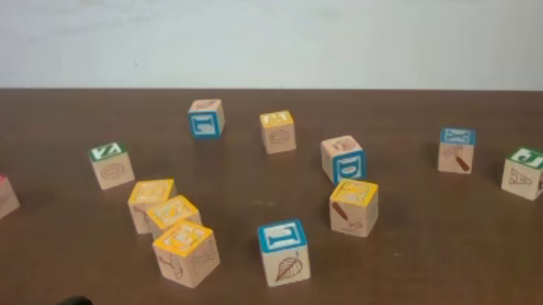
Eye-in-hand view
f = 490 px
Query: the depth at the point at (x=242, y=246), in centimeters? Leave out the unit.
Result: 38.2
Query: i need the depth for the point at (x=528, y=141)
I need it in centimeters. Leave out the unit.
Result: 47.4
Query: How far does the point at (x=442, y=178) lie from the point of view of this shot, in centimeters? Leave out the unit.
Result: 43.2
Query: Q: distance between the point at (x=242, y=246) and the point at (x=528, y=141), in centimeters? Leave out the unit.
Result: 31.1
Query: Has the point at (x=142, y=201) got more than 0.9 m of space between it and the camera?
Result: No
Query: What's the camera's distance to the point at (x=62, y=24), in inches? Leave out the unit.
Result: 26.7
